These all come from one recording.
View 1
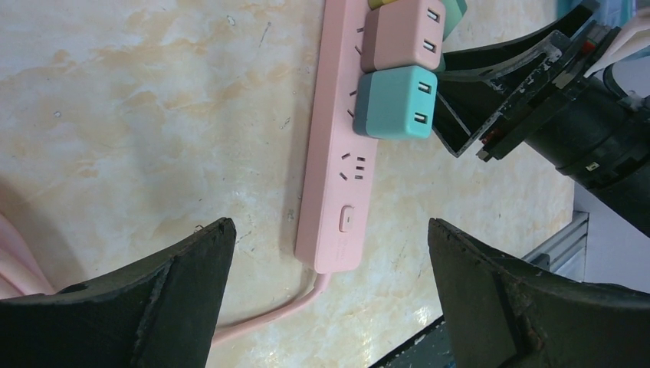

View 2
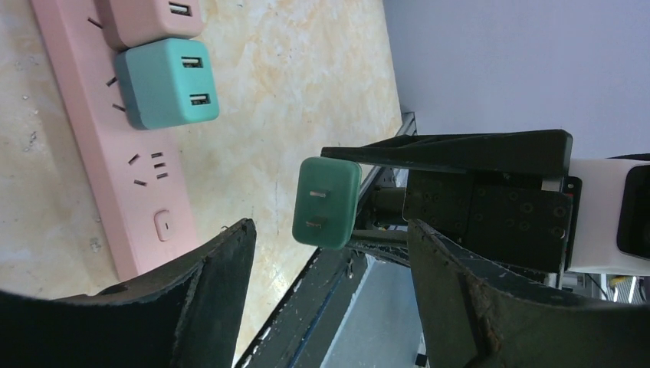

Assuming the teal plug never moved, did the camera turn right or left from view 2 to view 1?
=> left
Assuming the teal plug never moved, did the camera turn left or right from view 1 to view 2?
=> right
